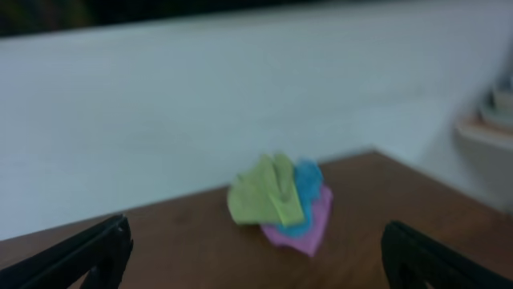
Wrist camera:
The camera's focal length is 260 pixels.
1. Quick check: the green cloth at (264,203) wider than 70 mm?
Yep.
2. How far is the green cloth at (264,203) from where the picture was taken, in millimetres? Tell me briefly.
450 mm, roughly.
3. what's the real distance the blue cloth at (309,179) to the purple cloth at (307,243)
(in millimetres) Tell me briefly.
Estimated: 134 mm.
